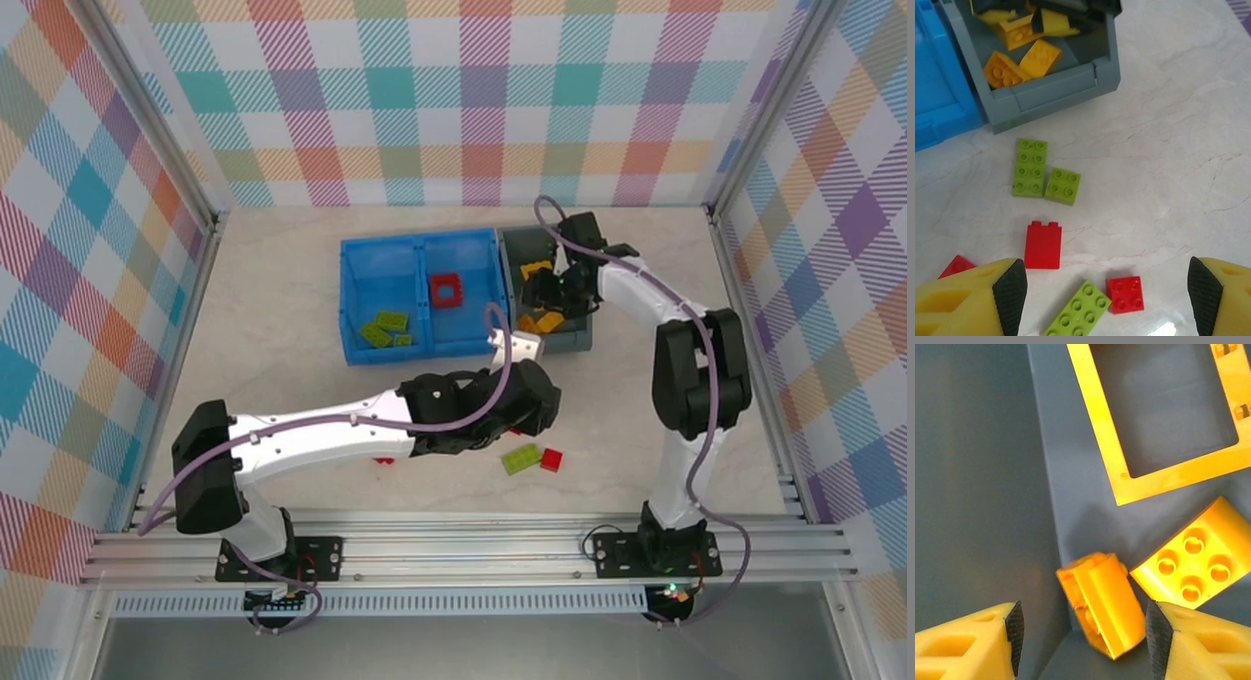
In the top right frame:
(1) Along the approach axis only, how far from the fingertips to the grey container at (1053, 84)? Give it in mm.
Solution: 219 millimetres more.
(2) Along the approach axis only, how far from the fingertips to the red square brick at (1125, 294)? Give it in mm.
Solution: 116 millimetres more.
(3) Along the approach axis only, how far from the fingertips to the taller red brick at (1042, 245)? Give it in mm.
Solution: 125 millimetres more.
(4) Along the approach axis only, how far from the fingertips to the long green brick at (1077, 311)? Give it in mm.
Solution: 95 millimetres more.
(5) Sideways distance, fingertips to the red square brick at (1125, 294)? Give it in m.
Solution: Roughly 0.019 metres right.
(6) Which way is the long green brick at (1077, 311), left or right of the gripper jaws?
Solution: For the long green brick at (1077, 311), it's left.
